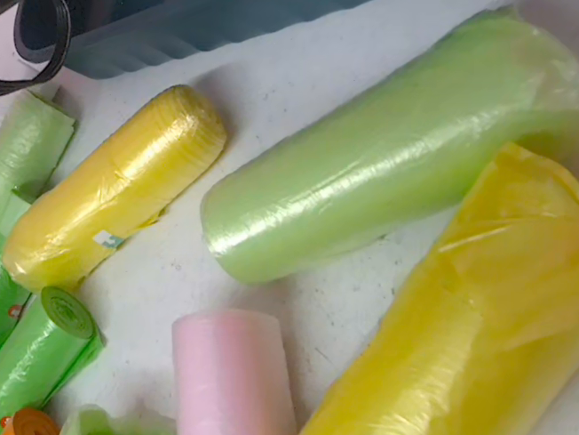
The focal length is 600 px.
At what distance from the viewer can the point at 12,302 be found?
0.39 m

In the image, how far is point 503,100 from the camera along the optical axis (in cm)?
24.3

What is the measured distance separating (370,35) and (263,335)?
0.494ft

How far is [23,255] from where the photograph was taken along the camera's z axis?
0.35 meters

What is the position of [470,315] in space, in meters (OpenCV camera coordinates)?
(0.051, 0.027, 0.227)

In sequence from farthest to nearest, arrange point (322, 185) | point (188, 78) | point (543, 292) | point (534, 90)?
1. point (188, 78)
2. point (322, 185)
3. point (534, 90)
4. point (543, 292)

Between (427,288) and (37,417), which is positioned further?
(37,417)

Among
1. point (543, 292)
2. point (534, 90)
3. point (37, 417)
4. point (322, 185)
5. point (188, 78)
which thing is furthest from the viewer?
point (188, 78)

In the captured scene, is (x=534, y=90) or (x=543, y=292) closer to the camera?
(x=543, y=292)

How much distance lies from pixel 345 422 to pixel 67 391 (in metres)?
0.20

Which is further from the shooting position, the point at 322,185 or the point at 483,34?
the point at 322,185

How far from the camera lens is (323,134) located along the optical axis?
0.27 m

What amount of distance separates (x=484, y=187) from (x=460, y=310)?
0.04 meters

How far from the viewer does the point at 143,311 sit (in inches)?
14.05

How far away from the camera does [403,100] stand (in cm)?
26.0

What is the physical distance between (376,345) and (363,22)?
0.16 m

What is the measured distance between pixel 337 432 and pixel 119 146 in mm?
180

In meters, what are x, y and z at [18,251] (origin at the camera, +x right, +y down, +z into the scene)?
(-0.168, 0.023, 0.355)

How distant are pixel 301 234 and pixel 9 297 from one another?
0.23 metres

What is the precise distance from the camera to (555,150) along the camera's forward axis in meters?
0.25

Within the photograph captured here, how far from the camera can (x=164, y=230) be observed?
0.36 metres

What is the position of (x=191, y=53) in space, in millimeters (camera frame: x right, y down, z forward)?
(-61, -97, 380)

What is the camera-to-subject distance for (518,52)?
24.2cm
